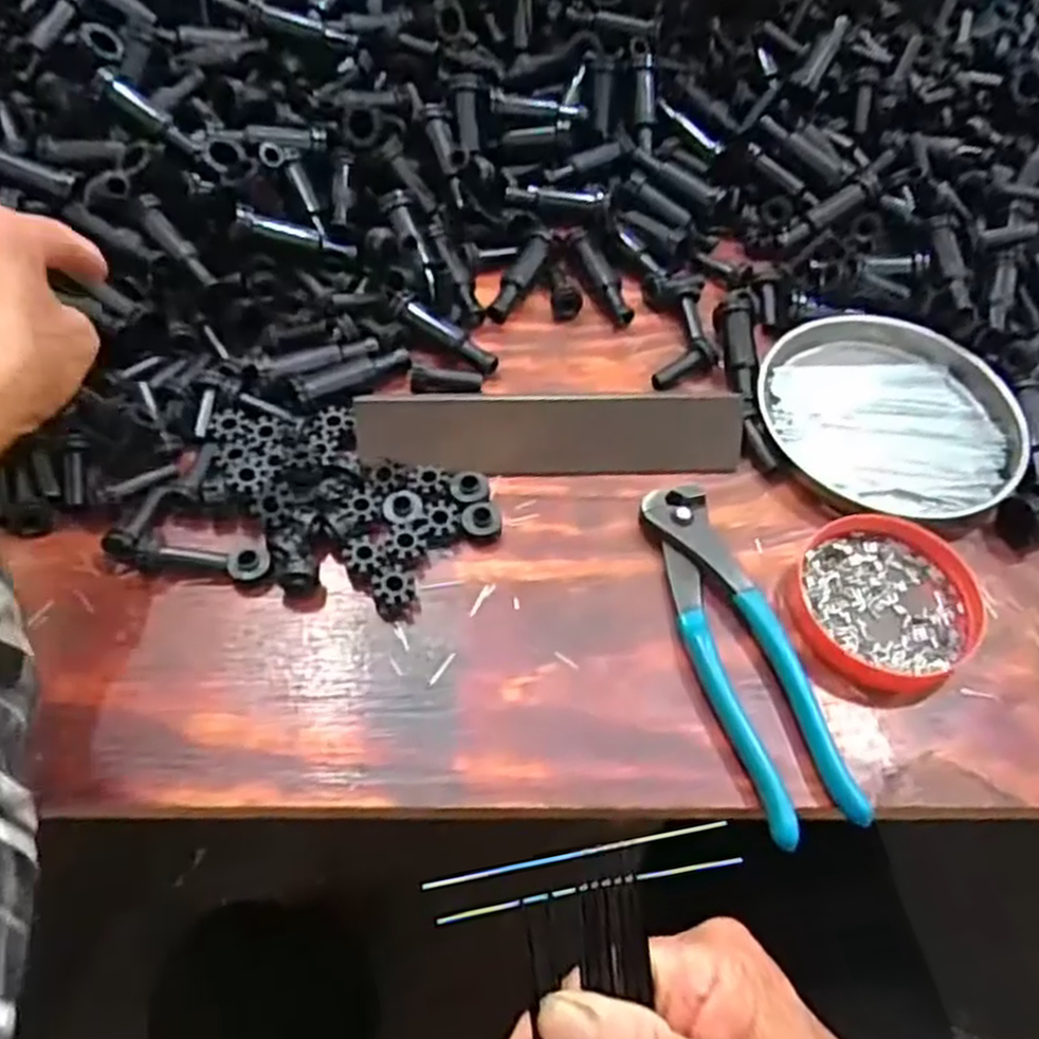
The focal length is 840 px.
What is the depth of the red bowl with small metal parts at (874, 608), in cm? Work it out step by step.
Edges: (815, 534), (953, 672)
True span across the view ≈ 8.8 cm
Apparent span = √((953 - 815)² + (672 - 534)²) = 195 px
Distance from the camera = focal length × true span / apparent span = 840 × 8.8 / 195 = 37.9 cm
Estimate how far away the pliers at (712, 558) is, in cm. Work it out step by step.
Edges: (696, 486), (859, 826)
True span across the view ≈ 16.3 cm
Apparent span = √((859 - 696)² + (826 - 486)²) = 377 px
Distance from the camera = focal length × true span / apparent span = 840 × 16.3 / 377 = 36.3 cm
